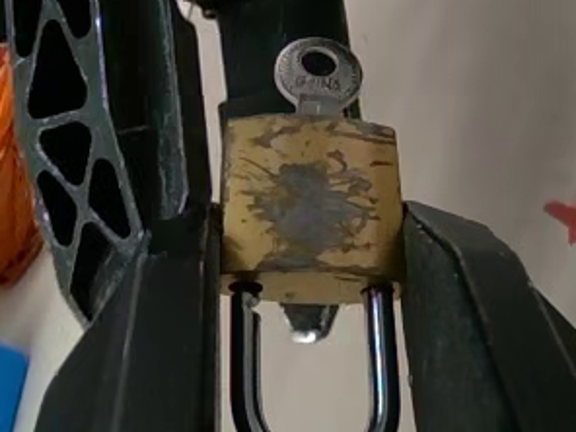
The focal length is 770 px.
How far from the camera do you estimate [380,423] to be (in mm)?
87

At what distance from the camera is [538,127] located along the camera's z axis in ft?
0.580

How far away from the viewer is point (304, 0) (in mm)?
140

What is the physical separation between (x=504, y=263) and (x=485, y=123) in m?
0.120

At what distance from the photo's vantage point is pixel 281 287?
9.7cm

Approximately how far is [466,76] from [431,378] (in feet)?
0.454

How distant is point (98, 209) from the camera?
0.343ft

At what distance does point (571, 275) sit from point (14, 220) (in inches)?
15.69

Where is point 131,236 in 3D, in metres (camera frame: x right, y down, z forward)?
(-0.021, 0.003, 0.103)

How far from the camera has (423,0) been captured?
235mm

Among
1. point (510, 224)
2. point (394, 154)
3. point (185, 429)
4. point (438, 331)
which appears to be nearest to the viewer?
point (185, 429)

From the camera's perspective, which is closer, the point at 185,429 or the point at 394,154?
the point at 185,429

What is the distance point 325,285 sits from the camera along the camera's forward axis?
0.096 metres

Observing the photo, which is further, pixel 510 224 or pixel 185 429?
pixel 510 224

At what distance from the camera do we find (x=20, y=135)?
11.1 centimetres

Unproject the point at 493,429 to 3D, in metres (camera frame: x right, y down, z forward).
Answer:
(0.017, 0.018, 0.065)

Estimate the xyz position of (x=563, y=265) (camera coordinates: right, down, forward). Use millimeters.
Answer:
(56, 10, 158)

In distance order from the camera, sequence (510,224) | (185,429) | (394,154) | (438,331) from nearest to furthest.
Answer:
(185,429) < (438,331) < (394,154) < (510,224)

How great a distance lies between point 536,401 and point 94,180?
0.215ft

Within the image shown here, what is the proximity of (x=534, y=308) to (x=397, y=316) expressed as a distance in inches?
4.78

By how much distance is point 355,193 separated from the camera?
98 millimetres

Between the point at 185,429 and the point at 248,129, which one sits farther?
the point at 248,129

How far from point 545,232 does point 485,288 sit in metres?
0.098
